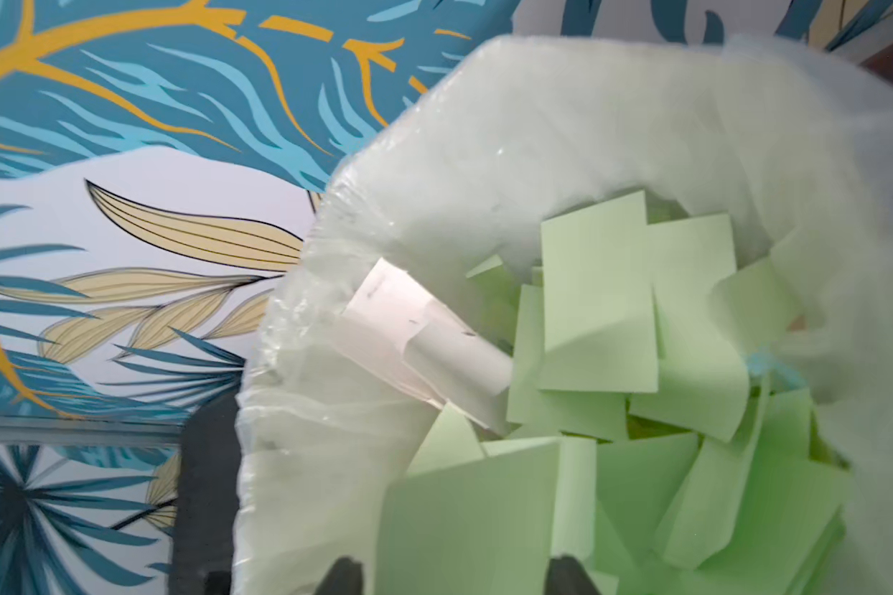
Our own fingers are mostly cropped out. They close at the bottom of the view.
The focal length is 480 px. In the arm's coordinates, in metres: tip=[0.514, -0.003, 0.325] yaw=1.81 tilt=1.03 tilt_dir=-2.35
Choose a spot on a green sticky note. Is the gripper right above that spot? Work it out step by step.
Green sticky note: at (595, 247)
Going straight down, the gripper lands at: (659, 544)
Offset right in the image ≈ -0.008 m
Offset up in the image ≈ 0.109 m
Image right, in the arm's axes = (cos(yaw), sin(yaw)) = (cos(1.81), sin(1.81)) = (-0.237, 0.972)
Image up, in the arm's axes = (-sin(yaw), cos(yaw)) = (-0.972, -0.237)
Move = offset right × image right + offset up × image up = -0.008 × (-0.237, 0.972) + 0.109 × (-0.972, -0.237) = (-0.104, -0.034) m
New position = tip + move = (0.514, -0.003) + (-0.104, -0.034) = (0.410, -0.037) m
Length of the move = √((-0.104)² + (-0.034)²) = 0.109 m
Lined up (within 0.02 m)? 0.109 ≥ 0.02, so no
